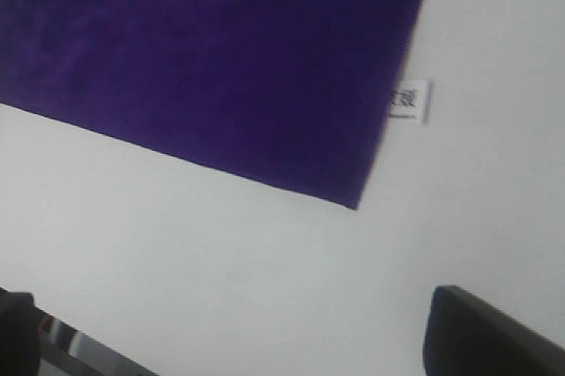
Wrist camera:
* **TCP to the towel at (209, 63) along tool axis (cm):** 24.3
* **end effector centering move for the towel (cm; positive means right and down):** (-0.8, -2.9)
